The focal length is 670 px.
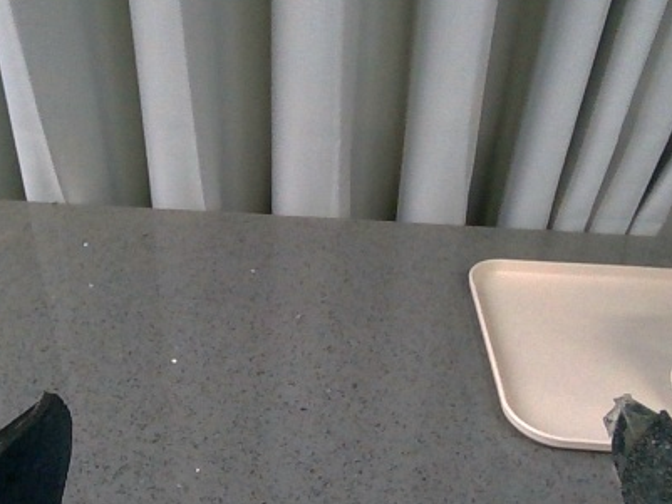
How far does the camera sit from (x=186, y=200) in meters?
0.70

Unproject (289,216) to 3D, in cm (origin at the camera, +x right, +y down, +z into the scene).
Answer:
(-5.0, -3.7, 71.0)

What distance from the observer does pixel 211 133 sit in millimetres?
664

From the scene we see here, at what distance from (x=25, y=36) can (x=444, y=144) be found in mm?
400

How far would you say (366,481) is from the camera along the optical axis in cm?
39.1

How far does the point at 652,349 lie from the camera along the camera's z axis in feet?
1.73

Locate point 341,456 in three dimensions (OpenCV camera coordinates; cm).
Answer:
(0.3, 12.5, 40.7)

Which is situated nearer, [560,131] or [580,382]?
[580,382]

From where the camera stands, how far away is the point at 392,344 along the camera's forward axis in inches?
20.26

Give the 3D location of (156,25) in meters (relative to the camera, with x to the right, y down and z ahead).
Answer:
(-0.160, -0.201, 0.589)

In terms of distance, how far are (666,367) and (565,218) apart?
224 mm

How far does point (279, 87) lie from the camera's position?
25.08 inches

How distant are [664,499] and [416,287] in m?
0.51

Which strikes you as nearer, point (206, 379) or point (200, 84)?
point (206, 379)

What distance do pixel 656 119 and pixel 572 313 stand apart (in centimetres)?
20.2

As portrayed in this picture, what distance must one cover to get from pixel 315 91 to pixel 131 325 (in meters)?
0.27

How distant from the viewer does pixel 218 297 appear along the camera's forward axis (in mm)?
562

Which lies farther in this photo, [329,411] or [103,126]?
[103,126]

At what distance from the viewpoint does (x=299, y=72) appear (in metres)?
0.62

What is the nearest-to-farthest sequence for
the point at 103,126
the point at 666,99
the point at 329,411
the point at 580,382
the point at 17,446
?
the point at 17,446
the point at 329,411
the point at 580,382
the point at 666,99
the point at 103,126

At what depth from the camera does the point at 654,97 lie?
618 millimetres

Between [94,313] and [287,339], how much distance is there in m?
0.16

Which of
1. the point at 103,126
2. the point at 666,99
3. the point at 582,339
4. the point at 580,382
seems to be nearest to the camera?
the point at 580,382
